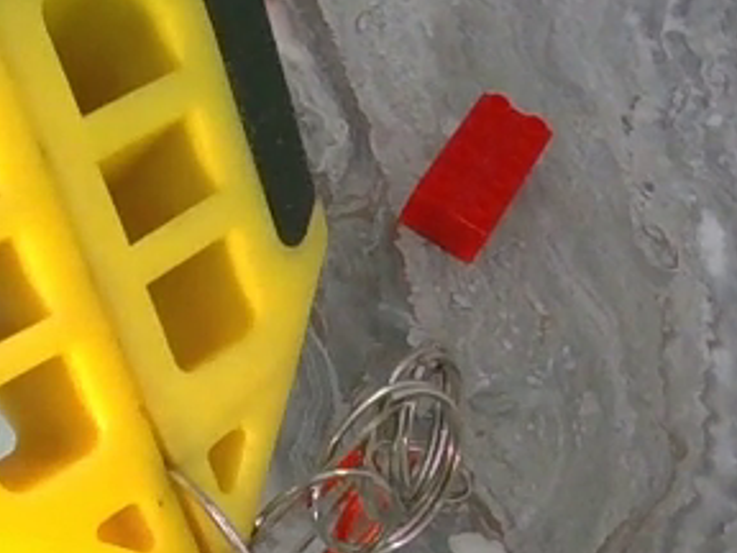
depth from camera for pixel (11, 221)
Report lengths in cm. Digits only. 7.8
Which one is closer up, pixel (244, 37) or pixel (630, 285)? pixel (244, 37)
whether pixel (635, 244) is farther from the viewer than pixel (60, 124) Yes.
